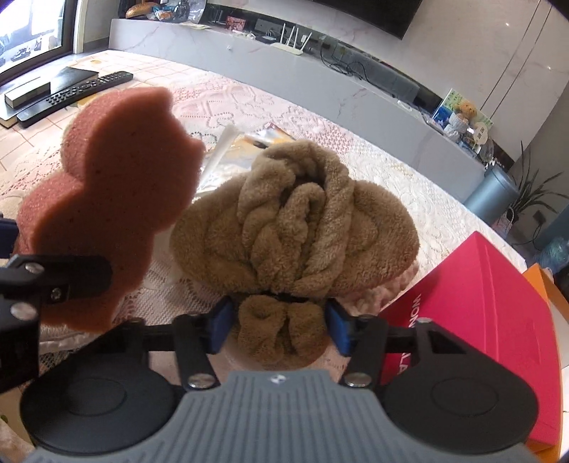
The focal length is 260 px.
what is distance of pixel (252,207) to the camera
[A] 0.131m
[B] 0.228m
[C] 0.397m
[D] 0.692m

A

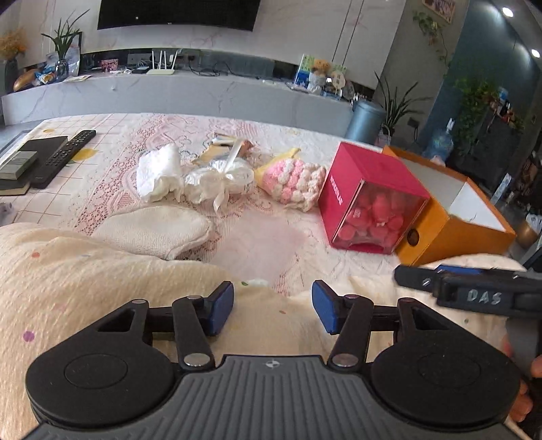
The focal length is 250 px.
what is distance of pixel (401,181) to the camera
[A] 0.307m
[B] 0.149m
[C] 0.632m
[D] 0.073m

A

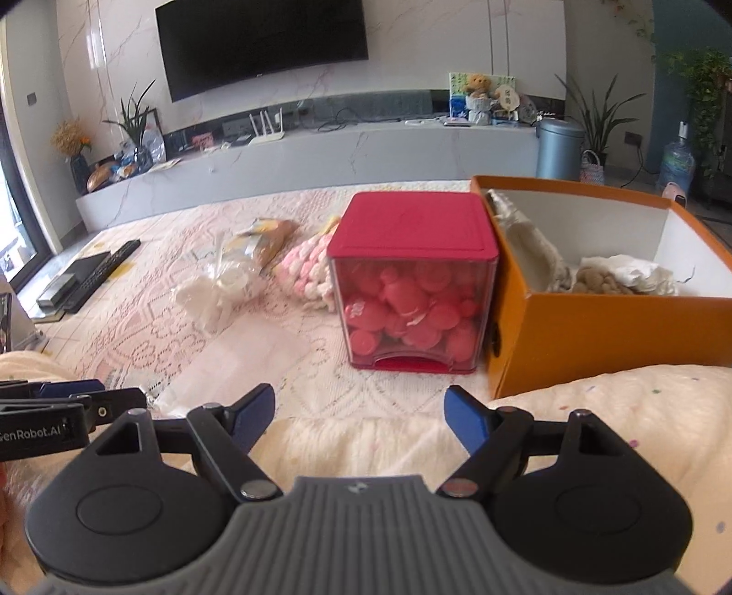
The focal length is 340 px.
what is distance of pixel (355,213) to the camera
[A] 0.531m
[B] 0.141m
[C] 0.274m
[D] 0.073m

C

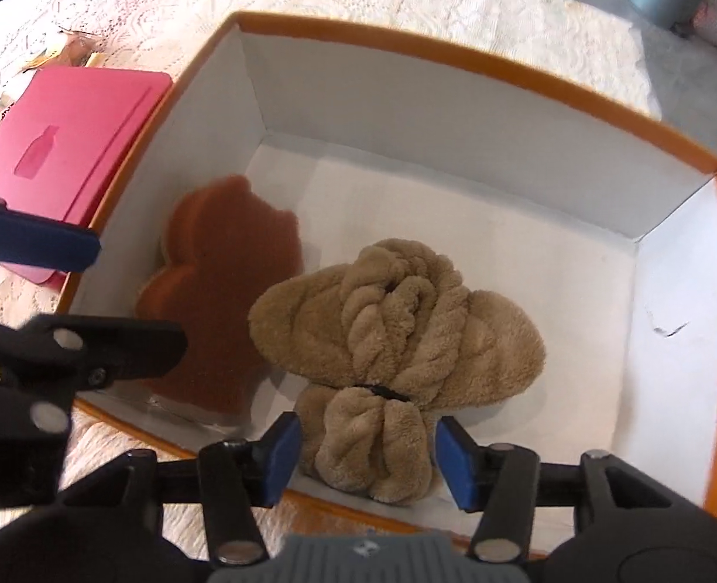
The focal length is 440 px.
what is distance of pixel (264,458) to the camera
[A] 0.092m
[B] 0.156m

A

